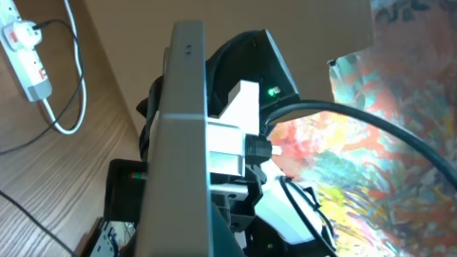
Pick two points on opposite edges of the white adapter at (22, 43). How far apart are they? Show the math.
True span: about 7.0 cm
Edge pixels: (6, 52), (41, 35)
Apparent span = sqrt((41 - 6)^2 + (52 - 35)^2) = 39 px
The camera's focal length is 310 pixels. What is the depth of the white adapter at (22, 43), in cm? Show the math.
Distance from the camera = focal length * true span / apparent span = 310 * 7.0 / 39 = 55.6 cm
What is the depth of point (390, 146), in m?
2.571
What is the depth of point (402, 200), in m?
2.725
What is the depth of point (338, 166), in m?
2.725
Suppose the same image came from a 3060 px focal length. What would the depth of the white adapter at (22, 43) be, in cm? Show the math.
Distance from the camera = focal length * true span / apparent span = 3060 * 7.0 / 39 = 549.2 cm
